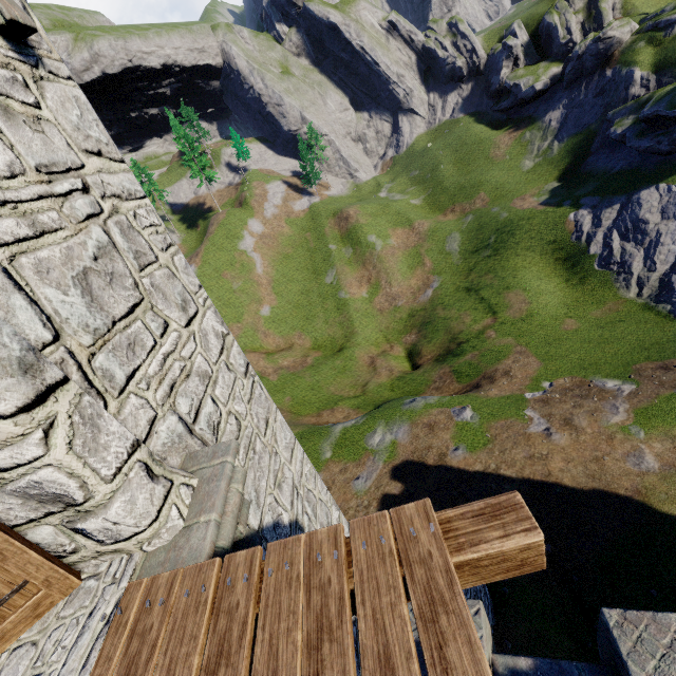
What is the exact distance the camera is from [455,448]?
75.2 ft

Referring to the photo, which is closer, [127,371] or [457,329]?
[127,371]

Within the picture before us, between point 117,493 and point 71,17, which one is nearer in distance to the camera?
point 117,493

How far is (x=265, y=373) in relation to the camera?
4188 cm

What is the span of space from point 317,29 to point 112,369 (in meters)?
91.7

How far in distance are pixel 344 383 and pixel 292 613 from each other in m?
37.5

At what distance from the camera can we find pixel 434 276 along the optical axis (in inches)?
1893

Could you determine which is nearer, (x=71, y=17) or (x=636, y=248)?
(x=636, y=248)

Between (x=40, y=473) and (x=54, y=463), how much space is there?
11 centimetres

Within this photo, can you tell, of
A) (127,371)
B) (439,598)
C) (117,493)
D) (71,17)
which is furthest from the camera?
(71,17)

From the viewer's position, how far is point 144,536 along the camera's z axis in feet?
7.80

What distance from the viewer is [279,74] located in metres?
68.8

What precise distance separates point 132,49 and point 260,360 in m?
63.5

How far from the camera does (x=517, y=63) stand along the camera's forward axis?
57.9 meters

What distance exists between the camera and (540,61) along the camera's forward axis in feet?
186

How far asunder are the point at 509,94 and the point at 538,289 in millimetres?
43736

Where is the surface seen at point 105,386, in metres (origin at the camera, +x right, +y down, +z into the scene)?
(-1.82, 0.38, 2.64)

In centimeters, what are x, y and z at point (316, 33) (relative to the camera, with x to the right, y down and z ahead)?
(-448, -6311, 7000)

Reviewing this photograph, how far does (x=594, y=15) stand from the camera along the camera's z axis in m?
51.4

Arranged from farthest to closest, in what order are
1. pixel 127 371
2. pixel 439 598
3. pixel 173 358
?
pixel 173 358 → pixel 127 371 → pixel 439 598

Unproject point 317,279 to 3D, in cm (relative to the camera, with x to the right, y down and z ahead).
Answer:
(-328, -935, 5391)

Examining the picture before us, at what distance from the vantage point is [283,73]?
68.9 m

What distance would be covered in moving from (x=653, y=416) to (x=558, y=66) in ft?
201
